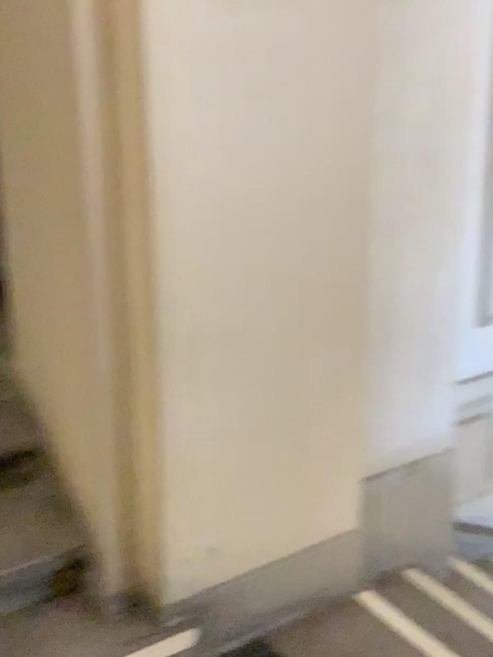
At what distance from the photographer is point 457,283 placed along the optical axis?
258 centimetres

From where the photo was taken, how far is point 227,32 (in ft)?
5.48

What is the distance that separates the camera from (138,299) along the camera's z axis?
175cm

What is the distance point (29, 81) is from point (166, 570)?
111 cm

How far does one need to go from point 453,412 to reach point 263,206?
4.87 feet

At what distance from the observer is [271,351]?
1.96 m

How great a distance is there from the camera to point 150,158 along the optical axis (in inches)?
65.1

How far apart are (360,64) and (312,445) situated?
2.97 ft

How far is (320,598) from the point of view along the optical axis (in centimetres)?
228

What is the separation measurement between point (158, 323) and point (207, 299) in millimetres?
120

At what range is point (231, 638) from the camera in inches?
83.8

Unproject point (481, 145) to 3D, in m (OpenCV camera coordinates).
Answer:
(0.77, -0.59, 2.77)

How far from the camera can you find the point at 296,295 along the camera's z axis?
1956mm

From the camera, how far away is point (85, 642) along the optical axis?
1.94m

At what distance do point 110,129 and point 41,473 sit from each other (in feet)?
3.35

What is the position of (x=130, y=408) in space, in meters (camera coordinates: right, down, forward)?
(-0.24, 0.17, 1.85)

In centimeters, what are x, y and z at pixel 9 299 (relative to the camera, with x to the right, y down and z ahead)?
(-61, -8, 223)

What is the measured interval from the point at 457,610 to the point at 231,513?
86cm
